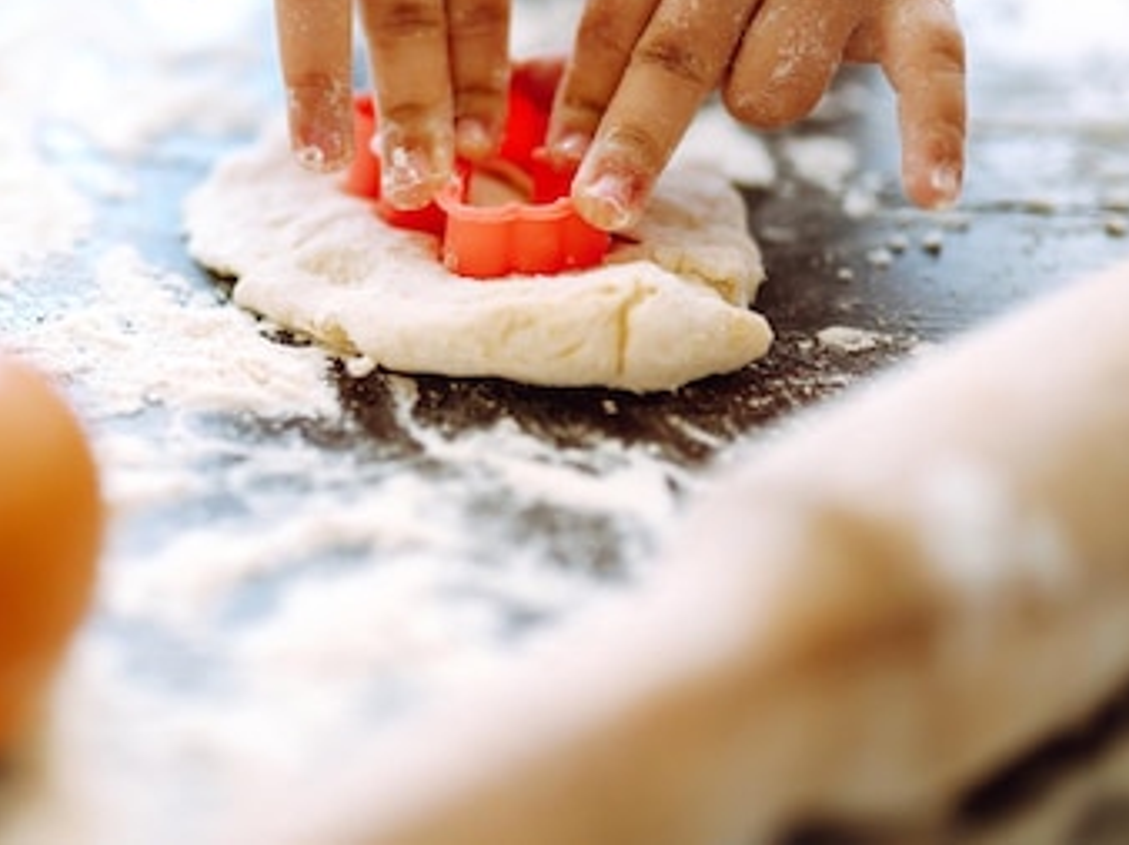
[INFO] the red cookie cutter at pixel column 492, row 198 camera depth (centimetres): 64
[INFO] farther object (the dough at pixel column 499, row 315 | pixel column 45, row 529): dough at pixel column 499, row 315
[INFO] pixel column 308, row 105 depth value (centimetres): 62
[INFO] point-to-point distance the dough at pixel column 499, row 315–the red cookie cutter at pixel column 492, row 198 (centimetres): 7
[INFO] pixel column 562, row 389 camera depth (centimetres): 58
